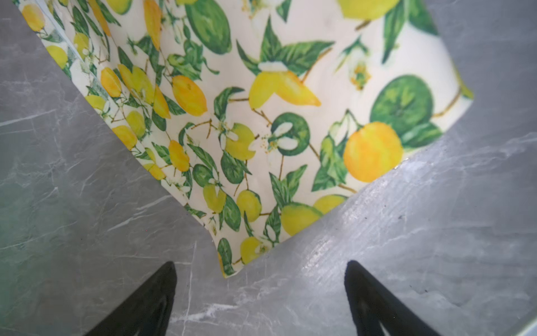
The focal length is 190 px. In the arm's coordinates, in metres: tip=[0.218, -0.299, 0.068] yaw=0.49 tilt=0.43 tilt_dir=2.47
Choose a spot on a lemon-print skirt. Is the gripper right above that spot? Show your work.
Lemon-print skirt: pixel (267, 103)
Where the gripper would land: (274, 227)
Error right in the picture ≈ 0.003 m
Error up in the picture ≈ 0.076 m
Picture right, in the arm's axes = (cos(yaw), sin(yaw)) = (cos(0.49), sin(0.49)) = (0.882, 0.471)
Picture up, in the arm's axes = (-sin(yaw), cos(yaw)) = (-0.471, 0.882)
Move = error right × picture right + error up × picture up = 0.003 × (0.882, 0.471) + 0.076 × (-0.471, 0.882) = (-0.033, 0.068) m
New position = tip + move = (0.218, -0.299) + (-0.033, 0.068) = (0.185, -0.231) m
Length of the move = √((-0.033)² + 0.068²) = 0.076 m
Lined up (within 0.02 m)? 0.076 ≥ 0.02, so no
